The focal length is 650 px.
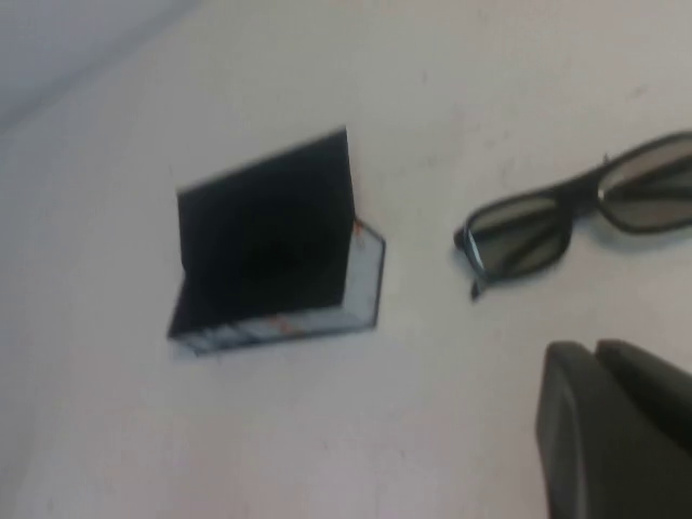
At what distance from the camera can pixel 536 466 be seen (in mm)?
323

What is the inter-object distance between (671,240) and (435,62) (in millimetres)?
274

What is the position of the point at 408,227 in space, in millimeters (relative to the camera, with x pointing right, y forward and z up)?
(45, 461, 32)

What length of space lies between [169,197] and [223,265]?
0.30 metres

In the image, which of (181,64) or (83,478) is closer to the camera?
(83,478)

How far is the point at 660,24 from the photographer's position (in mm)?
399

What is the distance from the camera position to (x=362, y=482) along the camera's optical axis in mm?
393

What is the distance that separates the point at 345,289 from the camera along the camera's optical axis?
410mm

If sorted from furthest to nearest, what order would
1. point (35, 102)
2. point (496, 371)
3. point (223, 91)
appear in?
point (35, 102), point (223, 91), point (496, 371)

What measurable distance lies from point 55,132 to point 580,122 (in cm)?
100.9

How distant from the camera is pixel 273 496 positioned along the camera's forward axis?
0.44 m

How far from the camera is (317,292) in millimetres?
425

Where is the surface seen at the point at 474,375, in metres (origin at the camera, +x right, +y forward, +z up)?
(0.073, 0.369, -0.057)

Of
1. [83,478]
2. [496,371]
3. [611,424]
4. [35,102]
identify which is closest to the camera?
[611,424]

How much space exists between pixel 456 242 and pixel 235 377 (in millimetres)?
205

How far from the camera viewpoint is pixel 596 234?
0.36 metres

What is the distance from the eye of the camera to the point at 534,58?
457mm

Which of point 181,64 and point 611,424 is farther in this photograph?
point 181,64

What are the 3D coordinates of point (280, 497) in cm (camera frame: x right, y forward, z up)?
(-4.1, 43.2, -14.7)

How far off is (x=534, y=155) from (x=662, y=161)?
3.45 inches

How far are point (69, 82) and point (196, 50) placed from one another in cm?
33.7

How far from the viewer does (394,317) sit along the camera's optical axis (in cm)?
42.9

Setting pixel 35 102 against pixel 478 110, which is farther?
pixel 35 102
